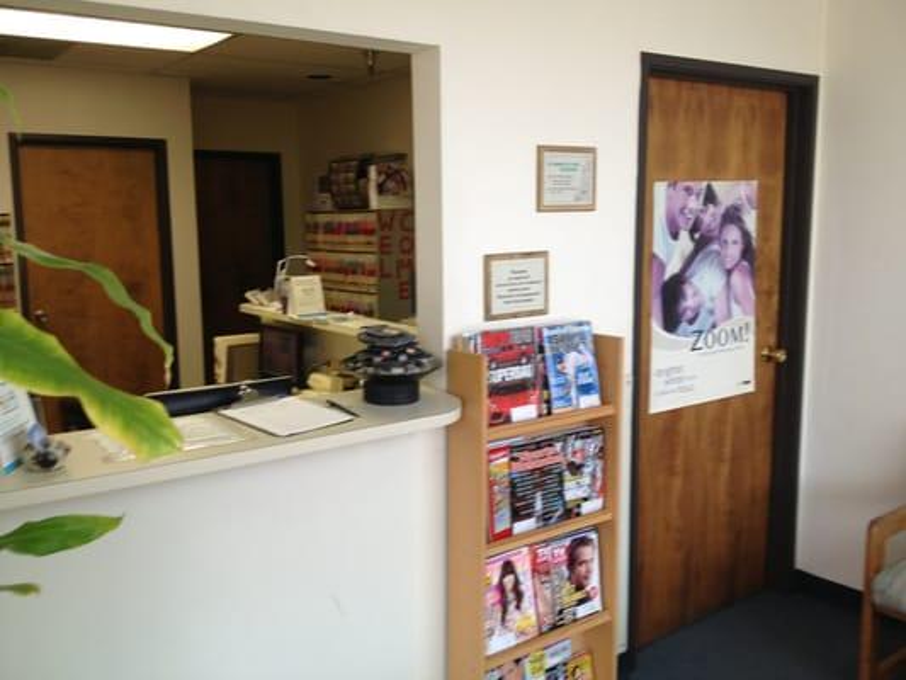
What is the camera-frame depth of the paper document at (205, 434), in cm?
184.7
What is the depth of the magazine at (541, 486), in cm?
230.1
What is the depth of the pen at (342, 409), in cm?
206.6
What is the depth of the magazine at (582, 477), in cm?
239.8
